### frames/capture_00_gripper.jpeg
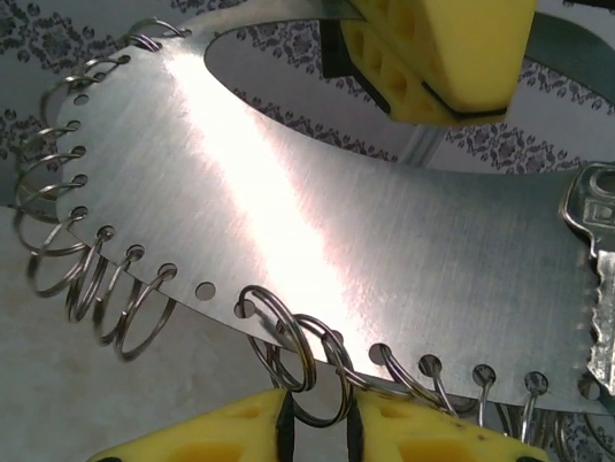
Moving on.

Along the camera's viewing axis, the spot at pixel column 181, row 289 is 9.5 cm out.
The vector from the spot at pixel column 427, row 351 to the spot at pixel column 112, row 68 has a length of 11.2 cm.
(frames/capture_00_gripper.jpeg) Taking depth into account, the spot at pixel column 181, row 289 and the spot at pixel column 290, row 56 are 65.4 cm apart.
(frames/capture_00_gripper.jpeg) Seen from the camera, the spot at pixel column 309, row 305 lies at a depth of 9.1 cm.
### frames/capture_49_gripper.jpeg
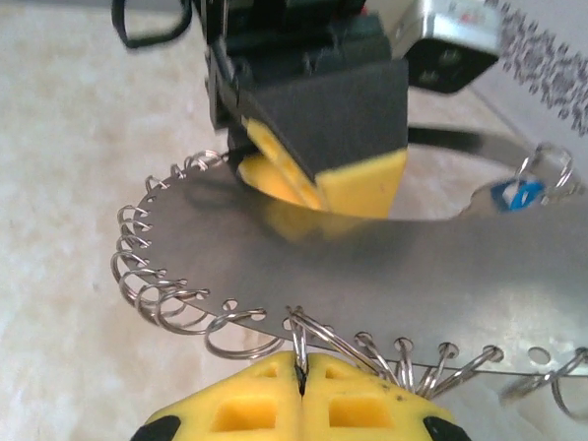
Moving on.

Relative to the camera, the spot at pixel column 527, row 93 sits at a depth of 55.1 cm.
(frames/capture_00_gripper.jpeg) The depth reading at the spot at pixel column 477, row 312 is 8.8 cm.
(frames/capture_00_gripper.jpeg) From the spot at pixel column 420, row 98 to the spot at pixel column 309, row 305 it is 7.0 cm.
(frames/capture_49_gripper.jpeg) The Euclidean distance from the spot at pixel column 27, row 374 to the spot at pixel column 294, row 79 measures 22.9 cm.
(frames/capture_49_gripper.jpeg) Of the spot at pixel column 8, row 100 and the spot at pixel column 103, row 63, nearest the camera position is the spot at pixel column 8, row 100.
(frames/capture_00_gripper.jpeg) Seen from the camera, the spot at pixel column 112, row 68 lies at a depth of 12.8 cm.
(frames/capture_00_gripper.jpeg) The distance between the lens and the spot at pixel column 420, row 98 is 12.6 cm.
